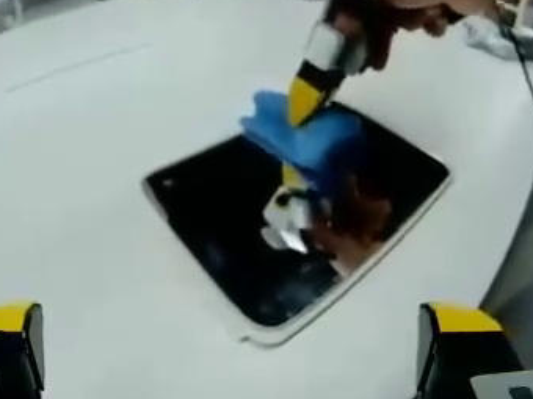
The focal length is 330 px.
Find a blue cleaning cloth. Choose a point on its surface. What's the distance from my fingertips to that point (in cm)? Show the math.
Where the fingertips would meet: pixel (213, 287), depth ≈ 12.4 cm
Blue cleaning cloth: pixel (323, 149), depth ≈ 25.8 cm
Ahead = object depth - fingertip depth = 25.8 - 12.4 = 13.4 cm
Right of the fingertips ≈ 8.6 cm
Down from the fingertips ≈ -5.9 cm
Total distance = √(ahead² + right² + down²) = √(13.4² + 8.6² + (-5.9)²) = 17.0 cm
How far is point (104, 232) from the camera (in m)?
0.23
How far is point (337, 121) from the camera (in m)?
0.27
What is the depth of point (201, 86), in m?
0.41
